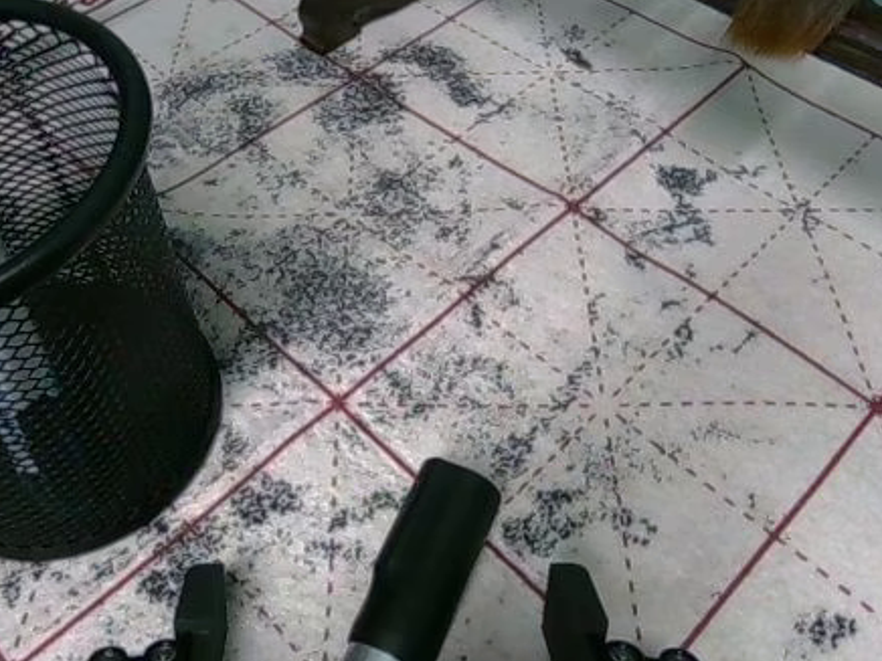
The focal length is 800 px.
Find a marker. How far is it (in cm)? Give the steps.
Pixel: (423, 569)
Edge pixels: (365, 603), (445, 636)
Apparent size = sqrt((445 - 365)**2 + (636 - 603)**2) = 87 px
True size ~ 1.8 cm
Distance = focal length * true size / apparent size = 800 * 1.8 / 87 = 16.6 cm
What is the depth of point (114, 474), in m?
0.174
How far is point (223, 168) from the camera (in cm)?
26.4
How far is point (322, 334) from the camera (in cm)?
22.4
